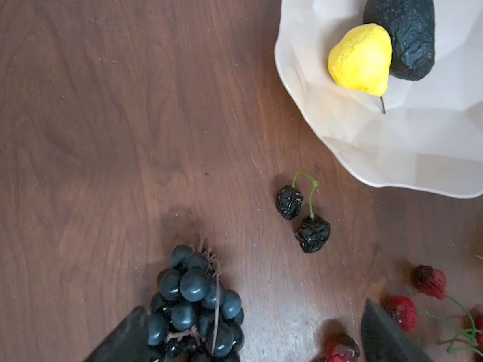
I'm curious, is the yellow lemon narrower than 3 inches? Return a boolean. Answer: true
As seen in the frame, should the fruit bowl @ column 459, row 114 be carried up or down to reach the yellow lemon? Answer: up
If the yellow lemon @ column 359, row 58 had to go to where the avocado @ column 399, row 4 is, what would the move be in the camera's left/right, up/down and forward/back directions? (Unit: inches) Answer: right by 1.5 inches, up by 1.8 inches and forward by 0.3 inches
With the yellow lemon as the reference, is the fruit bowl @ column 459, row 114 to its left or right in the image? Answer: right
